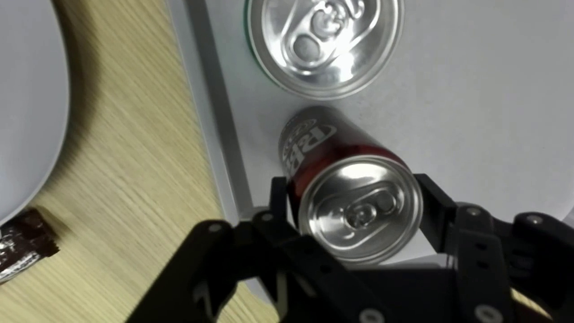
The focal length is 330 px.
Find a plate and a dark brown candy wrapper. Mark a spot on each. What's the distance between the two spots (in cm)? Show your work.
Plate: at (34, 84), depth ≈ 20.6 cm
Dark brown candy wrapper: at (27, 233), depth ≈ 22.4 cm
Offset across the image ≈ 9.9 cm
Depth offset = 22.4 - 20.6 = 1.8 cm
Straight-line distance = sqrt(offset across the image^2 + depth offset^2) = sqrt(9.9^2 + 1.8^2) = 10.1 cm
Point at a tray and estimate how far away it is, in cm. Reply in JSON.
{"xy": [463, 106], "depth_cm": 23.8}
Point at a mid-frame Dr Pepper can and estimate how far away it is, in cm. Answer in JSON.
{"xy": [355, 195], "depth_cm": 14.0}
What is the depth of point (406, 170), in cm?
14.0
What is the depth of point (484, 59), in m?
0.23
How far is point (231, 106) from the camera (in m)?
0.22
